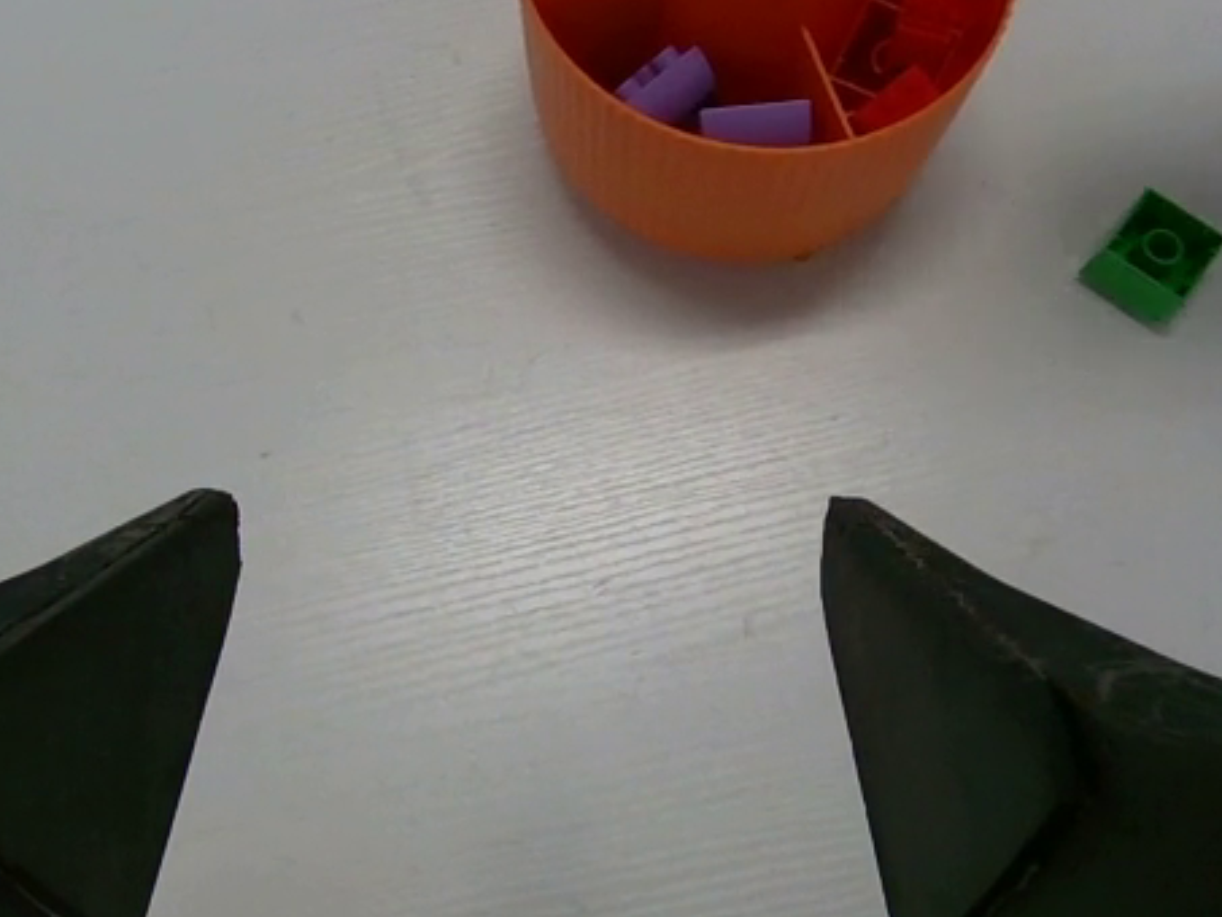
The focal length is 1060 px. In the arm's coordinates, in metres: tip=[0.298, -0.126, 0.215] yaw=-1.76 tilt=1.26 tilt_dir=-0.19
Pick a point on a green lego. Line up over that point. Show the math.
Green lego: at (1161, 249)
Going straight down, the gripper lands at: (544, 679)
Gap right in the image ≈ 0.215 m
Gap up in the image ≈ 0.144 m
Image right, in the arm's axes = (cos(yaw), sin(yaw)) = (cos(-1.76), sin(-1.76)) = (-0.188, -0.982)
Image up, in the arm's axes = (-sin(yaw), cos(yaw)) = (0.982, -0.188)
Move = gap right * image right + gap up * image up = 0.215 * (-0.188, -0.982) + 0.144 * (0.982, -0.188) = (0.101, -0.238) m
Goal = tip + move = (0.298, -0.126) + (0.101, -0.238) = (0.399, -0.364) m
Length of the move = sqrt(0.101^2 + (-0.238)^2) = 0.259 m
Lined up before the move (within 0.02 m)? 0.259 >= 0.02, so no
